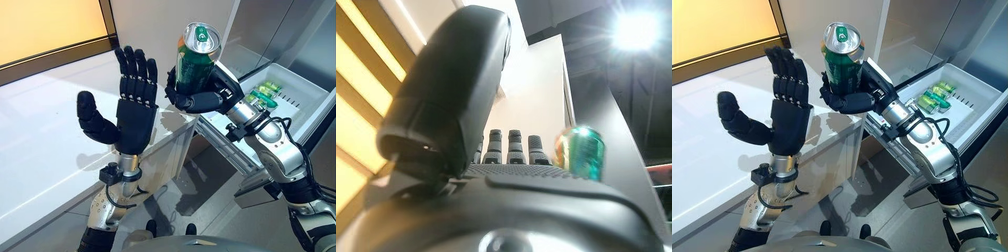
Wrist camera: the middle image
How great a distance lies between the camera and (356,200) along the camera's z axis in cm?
53.9

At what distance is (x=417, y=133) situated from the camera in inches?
2.07
